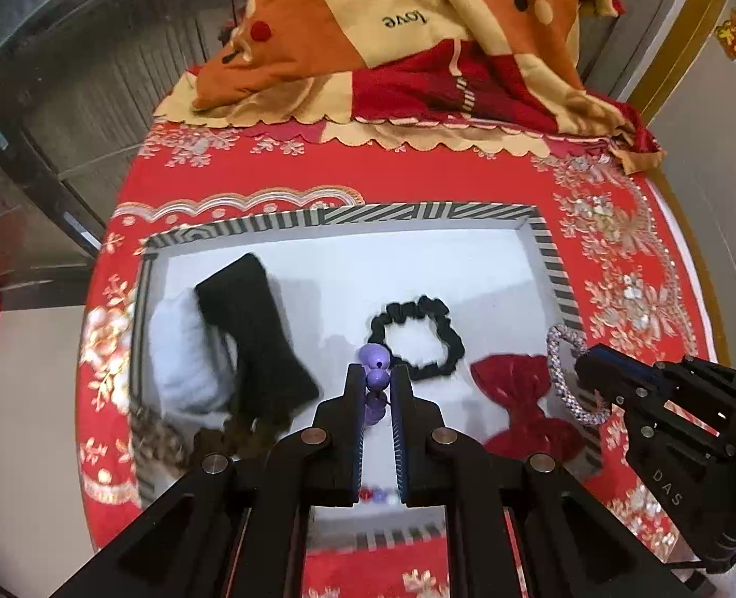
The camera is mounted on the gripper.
Distance of point (615, 359) from the lens? [millimetres] Roughly is fine. Number only. 136
I want to know how far point (345, 310) is from the camera. [millimetres] Roughly is fine. Number only. 236
Camera-wise, point (431, 333) or point (216, 147), which is closer? point (431, 333)
How much deeper does point (529, 122) sit in the image than point (444, 412)? [millimetres] Roughly is fine. Number only. 120
What depth does the camera see point (371, 294) at? [millimetres] Roughly is fine. Number only. 242
